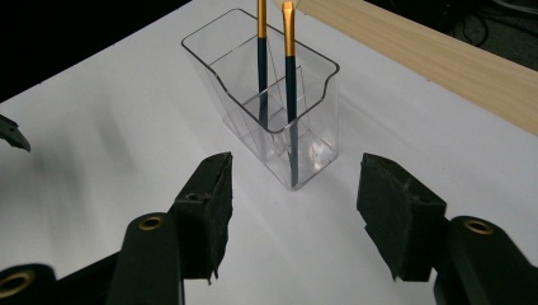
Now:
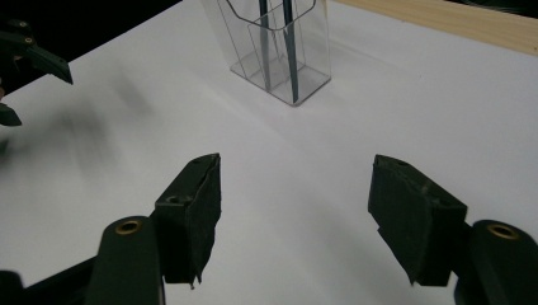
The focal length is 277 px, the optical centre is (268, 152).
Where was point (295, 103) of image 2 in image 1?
[293, 187]
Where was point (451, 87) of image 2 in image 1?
[478, 191]
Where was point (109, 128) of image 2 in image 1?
[84, 180]
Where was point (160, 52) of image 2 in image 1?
[147, 80]
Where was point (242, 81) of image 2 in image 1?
[235, 139]
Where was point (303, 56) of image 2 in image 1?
[305, 146]
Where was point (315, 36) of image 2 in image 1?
[321, 124]
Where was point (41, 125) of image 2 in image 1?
[11, 161]
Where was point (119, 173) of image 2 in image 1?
[90, 247]
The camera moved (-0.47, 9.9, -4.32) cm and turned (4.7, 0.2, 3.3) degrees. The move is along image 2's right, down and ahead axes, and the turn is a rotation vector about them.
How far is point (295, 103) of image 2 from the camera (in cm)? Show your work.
In image 1: (293, 187)
Lens distortion: small
With the camera's turn undone = (293, 187) rotated by (-4.7, -0.2, -3.3) degrees = (295, 209)
Shift in y = 209 − 103 = 106 px
Pixels from centre = 209 − 152 = 57 px
Depth = (focal length × move down − pixels from centre × move ahead) / shift = (277 × 9.9 − 57 × (-4.32)) / 106 = (2742.3 − (-246.24)) / 106 = 2988.54 / 106 = 28.2 cm
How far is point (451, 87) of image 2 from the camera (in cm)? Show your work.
In image 1: (478, 191)
Lens distortion: small
With the camera's turn undone = (478, 191) rotated by (-4.7, -0.2, -3.3) degrees = (482, 202)
Shift in y = 202 − 87 = 115 px
Pixels from centre = 202 − 152 = 50 px
Depth = (focal length × move down − pixels from centre × move ahead) / shift = (277 × 9.9 − 50 × (-4.32)) / 115 = (2742.3 − (-216)) / 115 = 2958.3 / 115 = 25.7 cm
